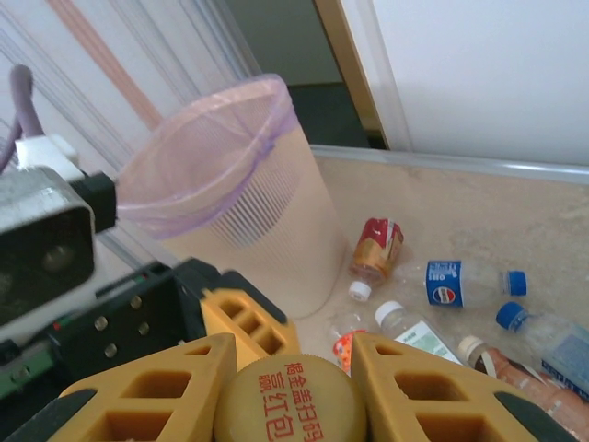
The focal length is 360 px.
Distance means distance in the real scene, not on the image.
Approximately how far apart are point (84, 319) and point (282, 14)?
2944 mm

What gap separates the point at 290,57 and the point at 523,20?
2.665 metres

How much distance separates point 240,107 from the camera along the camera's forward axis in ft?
1.862

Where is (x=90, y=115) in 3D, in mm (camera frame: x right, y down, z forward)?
(-356, -182, 635)

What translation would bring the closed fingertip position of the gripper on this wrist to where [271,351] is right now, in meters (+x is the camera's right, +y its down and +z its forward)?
(-0.009, 0.023, 0.061)

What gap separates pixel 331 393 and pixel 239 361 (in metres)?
0.085

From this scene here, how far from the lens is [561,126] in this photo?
23.02 inches

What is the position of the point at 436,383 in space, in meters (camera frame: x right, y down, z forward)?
(0.028, 0.033, 0.071)

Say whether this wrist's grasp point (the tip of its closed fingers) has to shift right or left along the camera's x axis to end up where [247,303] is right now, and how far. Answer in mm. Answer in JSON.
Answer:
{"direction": "left", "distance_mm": 21}

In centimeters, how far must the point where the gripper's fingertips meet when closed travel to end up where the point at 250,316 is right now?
6.8

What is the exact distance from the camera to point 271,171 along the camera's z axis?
1.404 ft

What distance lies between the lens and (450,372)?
0.231 feet

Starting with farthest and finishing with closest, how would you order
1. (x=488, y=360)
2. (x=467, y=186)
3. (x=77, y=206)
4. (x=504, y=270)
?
1. (x=467, y=186)
2. (x=504, y=270)
3. (x=488, y=360)
4. (x=77, y=206)

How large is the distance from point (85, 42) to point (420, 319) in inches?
26.83

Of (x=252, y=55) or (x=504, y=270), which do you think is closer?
(x=504, y=270)

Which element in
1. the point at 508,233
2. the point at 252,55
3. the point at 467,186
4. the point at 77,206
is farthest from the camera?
the point at 252,55

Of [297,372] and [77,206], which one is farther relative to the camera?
[77,206]

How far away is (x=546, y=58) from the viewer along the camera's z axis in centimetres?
52.7

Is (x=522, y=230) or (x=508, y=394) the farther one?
(x=522, y=230)

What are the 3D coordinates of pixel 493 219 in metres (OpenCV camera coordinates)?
(0.310, 0.001, 0.555)

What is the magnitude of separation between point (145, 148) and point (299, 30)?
2512 millimetres

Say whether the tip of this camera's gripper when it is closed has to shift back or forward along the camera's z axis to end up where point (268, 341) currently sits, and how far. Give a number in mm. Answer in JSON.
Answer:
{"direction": "forward", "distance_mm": 61}

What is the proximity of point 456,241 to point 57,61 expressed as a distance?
0.700 m

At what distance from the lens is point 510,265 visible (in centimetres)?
49.4

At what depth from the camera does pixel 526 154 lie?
660 mm

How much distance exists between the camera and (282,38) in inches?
112.17

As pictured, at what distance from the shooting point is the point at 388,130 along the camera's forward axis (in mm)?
830
